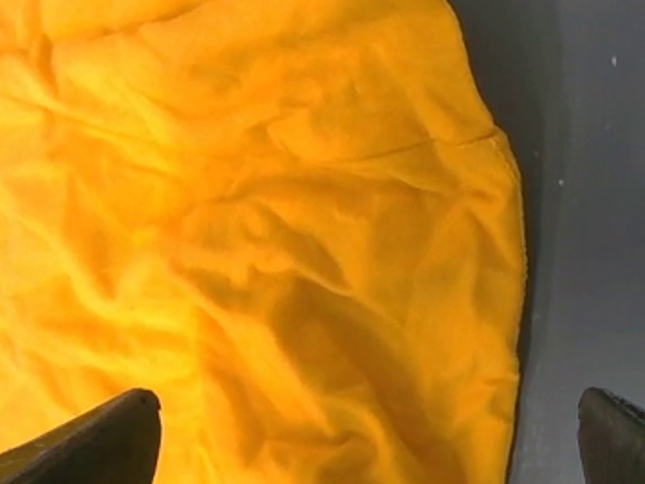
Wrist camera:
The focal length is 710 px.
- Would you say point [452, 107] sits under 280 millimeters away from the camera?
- yes
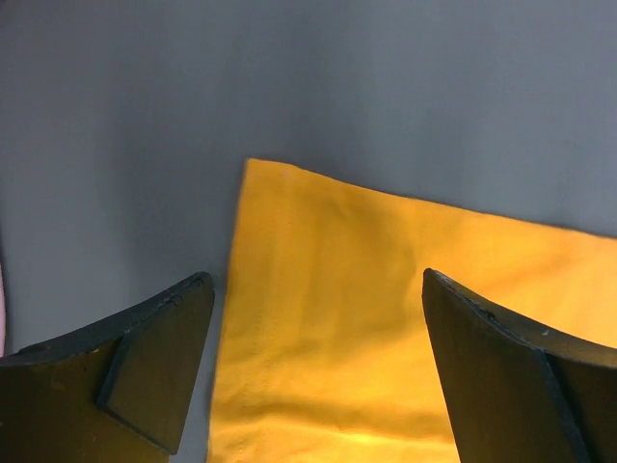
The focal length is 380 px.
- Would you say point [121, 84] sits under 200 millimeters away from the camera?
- yes
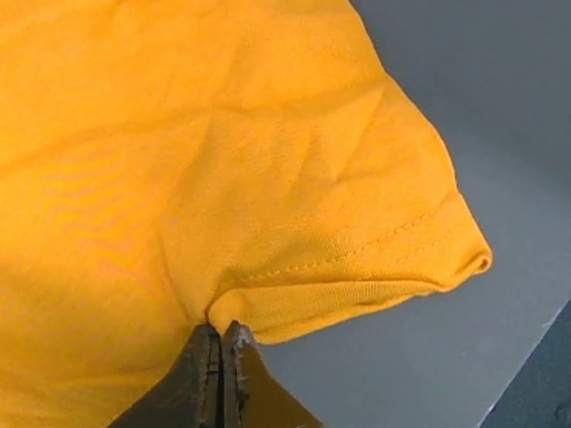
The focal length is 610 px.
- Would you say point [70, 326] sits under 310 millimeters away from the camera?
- yes
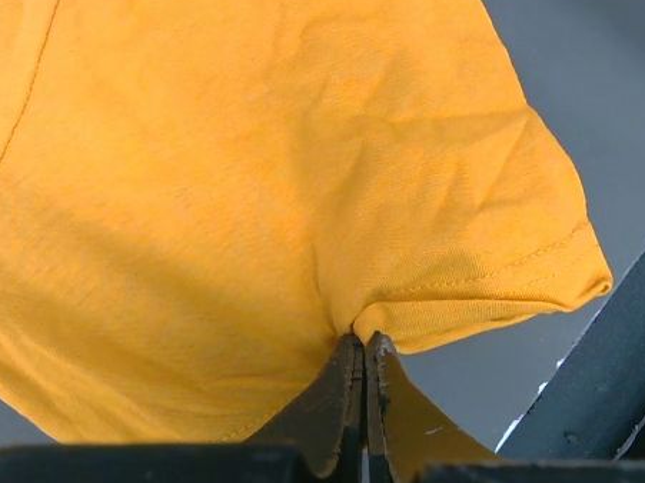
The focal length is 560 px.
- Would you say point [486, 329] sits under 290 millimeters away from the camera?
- yes
